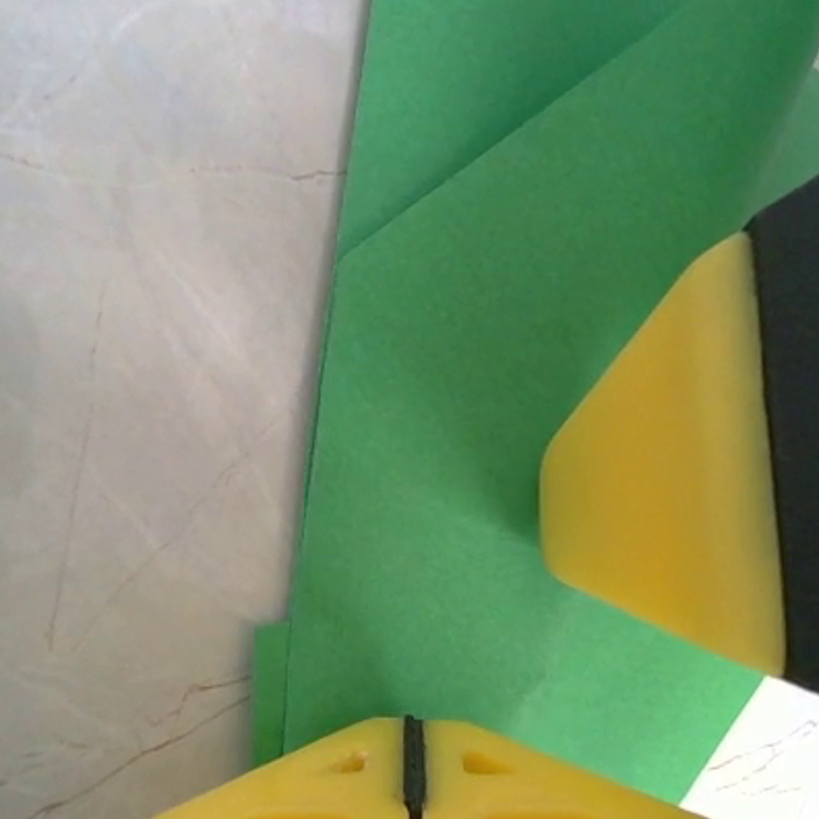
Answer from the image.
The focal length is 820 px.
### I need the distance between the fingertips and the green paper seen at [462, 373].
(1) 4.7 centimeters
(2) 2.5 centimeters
1

